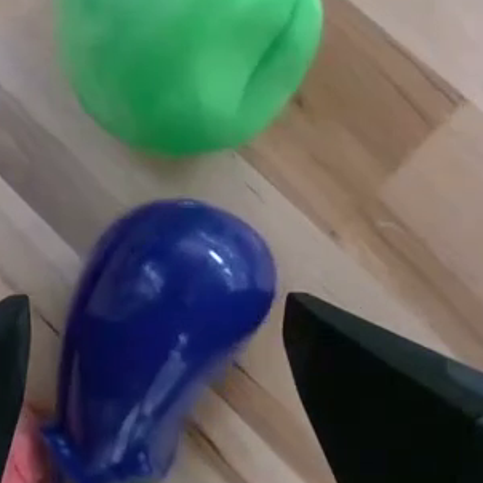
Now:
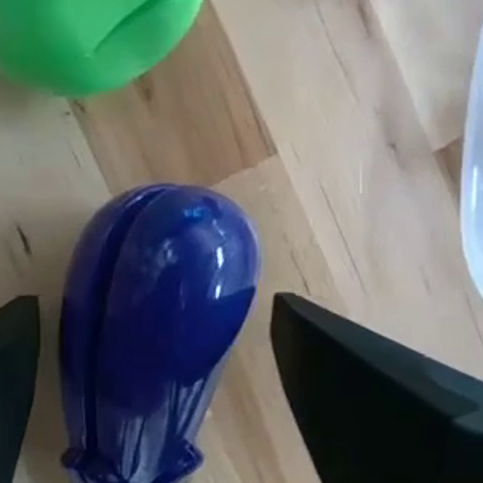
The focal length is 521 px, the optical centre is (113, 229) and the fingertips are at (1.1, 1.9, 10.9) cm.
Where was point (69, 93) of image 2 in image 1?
[228, 148]
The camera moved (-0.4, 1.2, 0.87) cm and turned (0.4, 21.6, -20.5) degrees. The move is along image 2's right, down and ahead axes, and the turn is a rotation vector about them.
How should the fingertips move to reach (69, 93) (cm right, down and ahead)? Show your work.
Match in image 1: (228, 148)
Lens distortion: small
Corrected for the turn = (228, 148) rotated by (-0.4, -21.6, 20.5) degrees = (53, 163)
Parallax in y = 163 − 93 = 70 px
Pixels from centre = 163 − 229 = -66 px
Depth = (focal length × move down − pixels from centre × move ahead) / parallax = (521 × 1.2 − (-66) × 0.87) / 70 = (625.2 − (-57.42)) / 70 = 682.62 / 70 = 9.8 cm
Right of the camera = (x − centre x) × depth / focal length = (69 − 113) × 9.8 / 521 = -0.8 cm
Down from the camera = (y − centre y) × depth / focal length = (93 − 229) × 9.8 / 521 = -2.6 cm
Offset = (right, down, depth) − fingertips = (-0.8, -2.6, 9.8) − (1.1, 1.9, 10.9) = (-1.9, -4.5, -1.1) cm
Between the fingers? no
